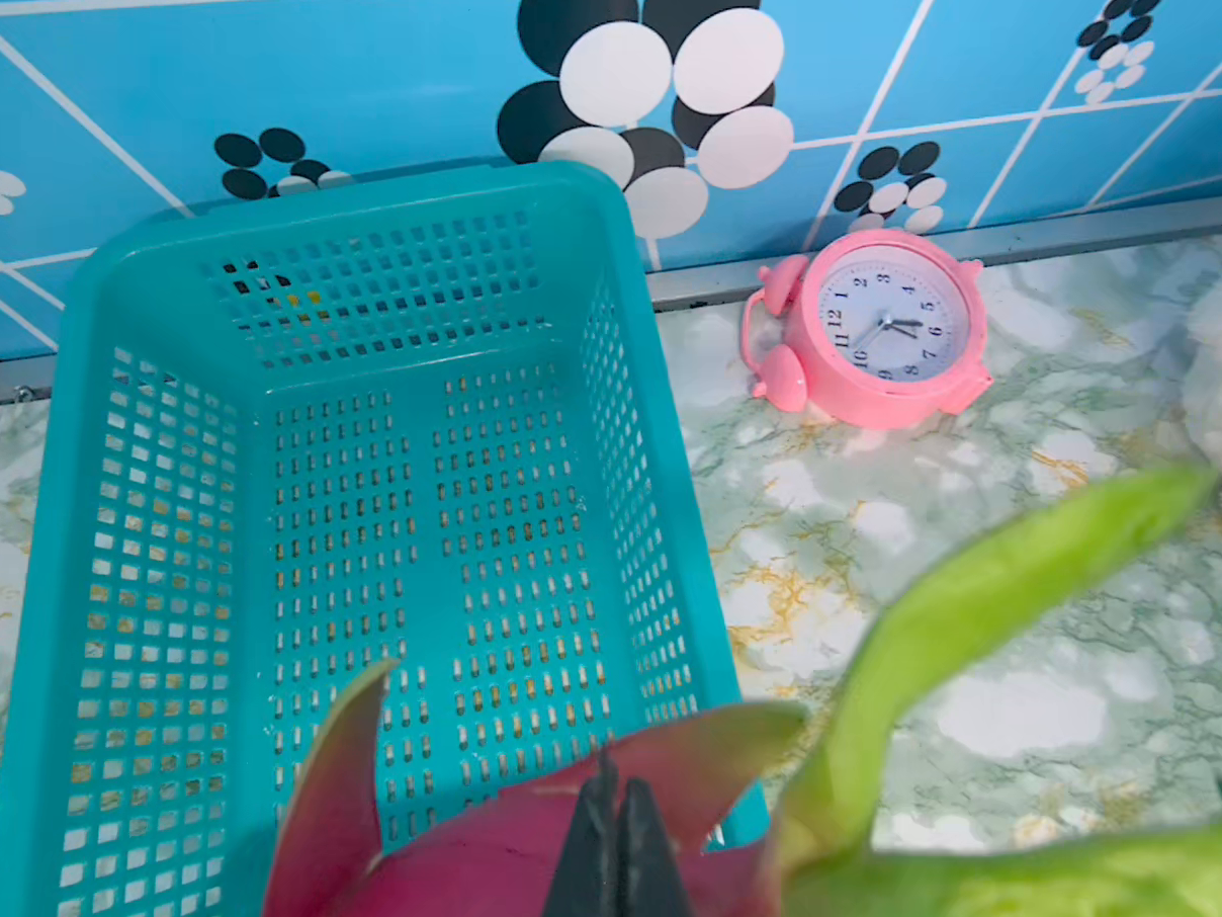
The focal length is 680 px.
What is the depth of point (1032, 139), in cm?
40.9
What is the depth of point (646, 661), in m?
0.322
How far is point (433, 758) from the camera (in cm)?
33.7
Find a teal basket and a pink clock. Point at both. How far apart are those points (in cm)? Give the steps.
Teal basket: pixel (364, 452), depth ≈ 39.5 cm
Pink clock: pixel (884, 313), depth ≈ 39.2 cm
Difference across the image ≈ 31.0 cm
Depth difference = 39.5 - 39.2 = 0.3 cm
Total distance = sqrt(difference across the image^2 + depth difference^2) = sqrt(31.0^2 + 0.3^2) = 31.0 cm
